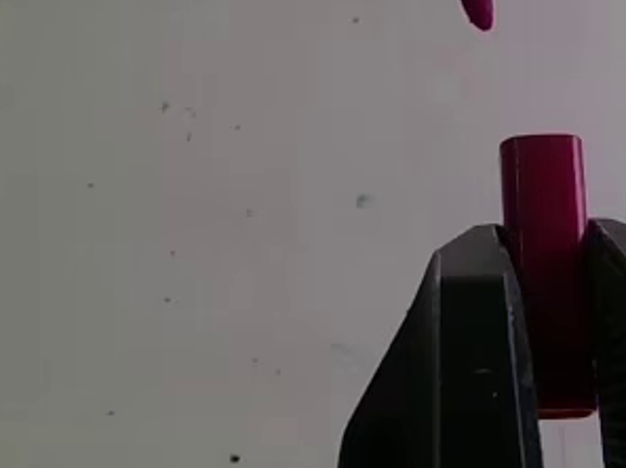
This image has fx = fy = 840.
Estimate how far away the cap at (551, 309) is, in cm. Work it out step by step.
Actual size ≈ 3.3 cm
Endpoints: (539, 136), (559, 418)
Size in pixels = sqrt((559 - 539)^2 + (418 - 136)^2) = 283 px
Depth = focal length * actual size / size in pixels = 840 * 3.3 / 283 = 9.8 cm
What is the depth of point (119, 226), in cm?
19.2
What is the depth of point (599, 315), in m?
0.088
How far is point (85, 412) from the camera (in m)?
0.172
